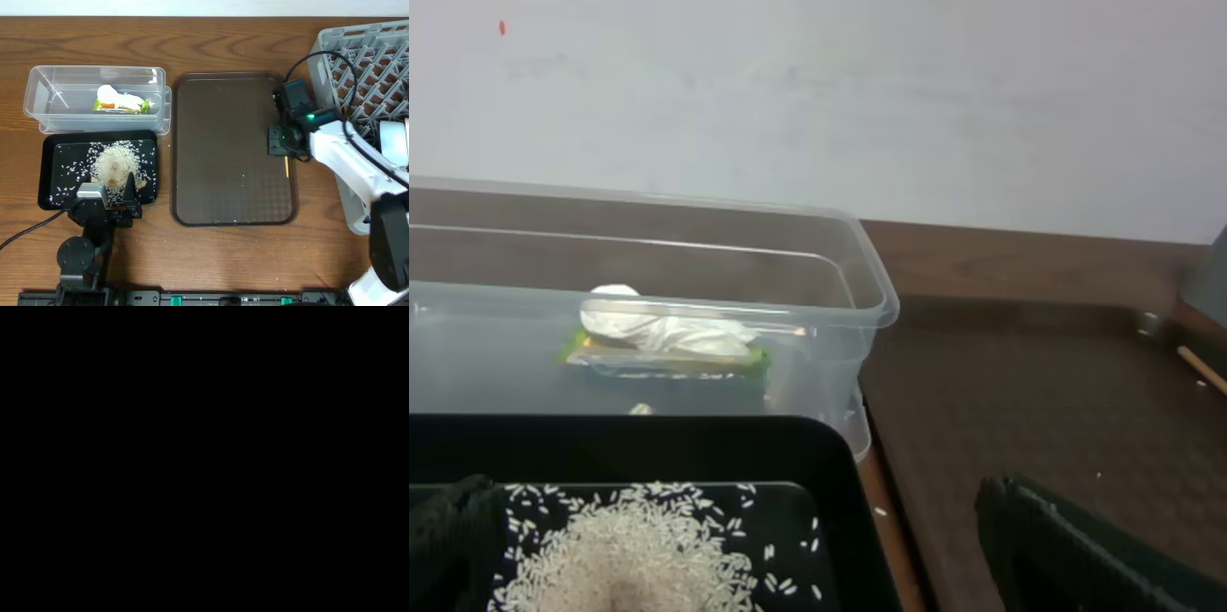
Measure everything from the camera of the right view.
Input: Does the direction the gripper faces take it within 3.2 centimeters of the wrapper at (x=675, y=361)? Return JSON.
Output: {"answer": false}
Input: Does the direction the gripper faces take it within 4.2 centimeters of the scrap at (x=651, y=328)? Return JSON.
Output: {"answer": false}
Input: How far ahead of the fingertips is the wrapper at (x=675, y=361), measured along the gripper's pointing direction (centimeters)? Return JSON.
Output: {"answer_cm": 16.5}
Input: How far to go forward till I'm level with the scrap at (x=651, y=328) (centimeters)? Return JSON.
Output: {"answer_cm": 16.3}
